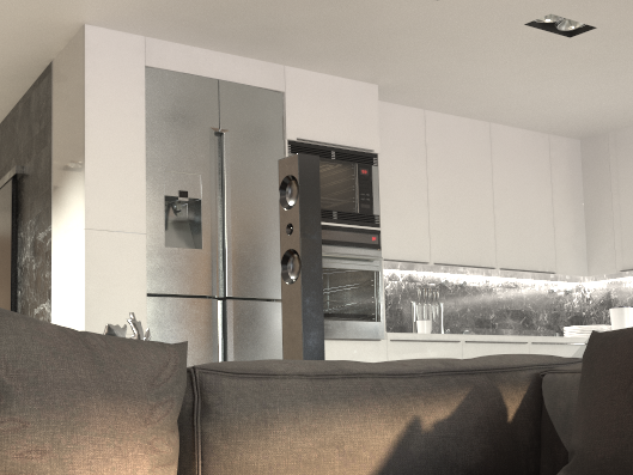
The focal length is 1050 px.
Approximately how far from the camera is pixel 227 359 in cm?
549

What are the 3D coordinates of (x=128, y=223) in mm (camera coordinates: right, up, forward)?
(-937, 70, 5261)

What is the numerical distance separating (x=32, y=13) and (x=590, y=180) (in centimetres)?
437

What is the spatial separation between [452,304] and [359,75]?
194 centimetres

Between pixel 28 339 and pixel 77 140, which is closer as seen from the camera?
pixel 28 339

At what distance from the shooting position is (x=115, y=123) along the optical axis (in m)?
5.30

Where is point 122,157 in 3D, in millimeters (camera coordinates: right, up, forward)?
(-971, 400, 5295)

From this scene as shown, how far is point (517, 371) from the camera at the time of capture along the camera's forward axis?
2.40m

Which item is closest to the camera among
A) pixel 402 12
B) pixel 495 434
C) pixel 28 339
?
pixel 28 339

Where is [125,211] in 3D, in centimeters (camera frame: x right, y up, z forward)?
(-95, 13, 526)

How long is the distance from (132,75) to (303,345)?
3.00 m

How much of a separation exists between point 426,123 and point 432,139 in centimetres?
11

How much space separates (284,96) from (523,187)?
2251 mm

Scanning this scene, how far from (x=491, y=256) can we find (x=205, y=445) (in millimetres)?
5326

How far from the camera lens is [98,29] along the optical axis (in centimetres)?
532

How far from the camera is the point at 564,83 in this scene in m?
6.47

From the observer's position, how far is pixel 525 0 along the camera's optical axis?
16.8 feet

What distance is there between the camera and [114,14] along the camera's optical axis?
516 centimetres

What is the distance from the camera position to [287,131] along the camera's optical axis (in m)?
5.94

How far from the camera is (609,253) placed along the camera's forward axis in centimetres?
761

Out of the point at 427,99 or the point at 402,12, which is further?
the point at 427,99

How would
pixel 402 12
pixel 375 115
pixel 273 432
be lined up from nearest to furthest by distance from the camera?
1. pixel 273 432
2. pixel 402 12
3. pixel 375 115

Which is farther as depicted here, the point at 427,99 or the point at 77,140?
the point at 427,99
